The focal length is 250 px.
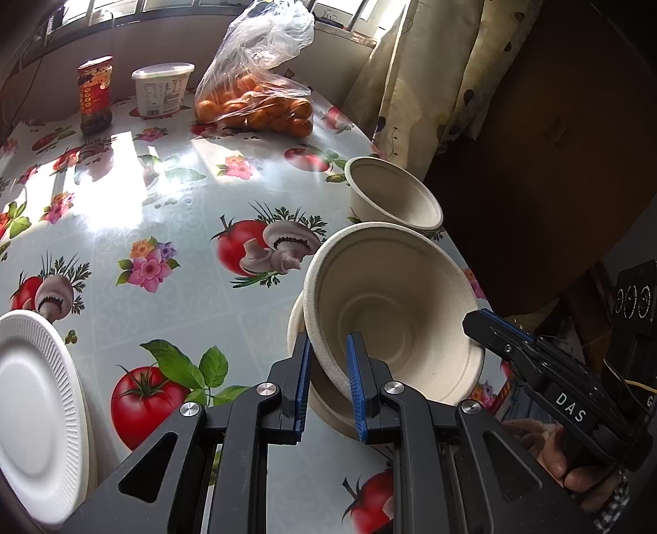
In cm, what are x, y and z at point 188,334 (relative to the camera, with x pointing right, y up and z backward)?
(-10.1, -4.3, -16.1)

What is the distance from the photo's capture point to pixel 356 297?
0.18 m

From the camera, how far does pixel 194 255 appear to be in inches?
7.78

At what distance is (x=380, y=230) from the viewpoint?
16.9 centimetres

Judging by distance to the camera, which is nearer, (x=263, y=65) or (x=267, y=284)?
(x=267, y=284)

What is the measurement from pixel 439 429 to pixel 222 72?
46.7cm

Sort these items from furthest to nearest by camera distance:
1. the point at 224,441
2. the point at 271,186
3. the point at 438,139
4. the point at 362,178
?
the point at 438,139
the point at 362,178
the point at 271,186
the point at 224,441

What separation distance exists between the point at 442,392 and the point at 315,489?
11.1 cm

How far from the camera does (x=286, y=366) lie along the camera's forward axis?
0.309 feet

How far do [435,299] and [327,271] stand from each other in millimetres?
92

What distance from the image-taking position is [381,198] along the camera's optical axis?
12.95 inches

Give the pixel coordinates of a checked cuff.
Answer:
(614, 503)

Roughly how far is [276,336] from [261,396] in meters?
0.11

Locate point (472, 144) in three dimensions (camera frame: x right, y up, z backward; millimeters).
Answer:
(560, 504, -757)

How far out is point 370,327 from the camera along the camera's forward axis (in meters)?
0.19

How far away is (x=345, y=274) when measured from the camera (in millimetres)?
169

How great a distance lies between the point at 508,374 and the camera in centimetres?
24.5

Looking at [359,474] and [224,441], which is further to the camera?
[359,474]
